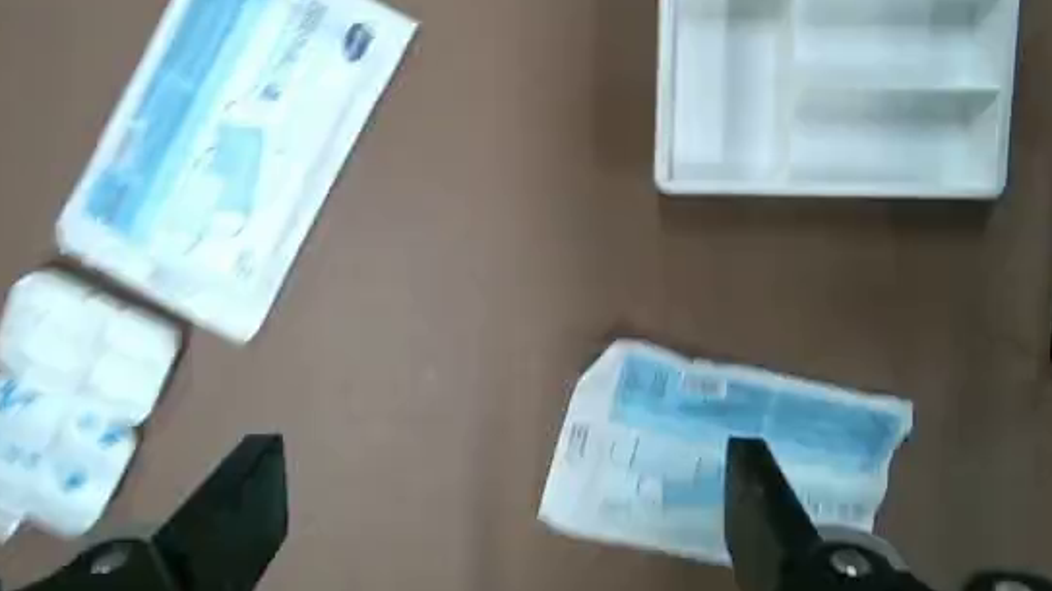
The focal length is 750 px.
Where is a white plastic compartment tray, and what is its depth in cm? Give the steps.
Position in the image: (810, 82)
Edges: (660, 78), (1012, 89)
Span in the image = sqrt((1012 - 660)**2 + (89 - 78)**2) = 352 px
Actual span ~ 23.4 cm
Depth = focal length * actual span / span in the image = 750 * 23.4 / 352 = 49.9 cm
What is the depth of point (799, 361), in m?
0.535
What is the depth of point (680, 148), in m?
0.518
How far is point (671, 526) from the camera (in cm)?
53.1
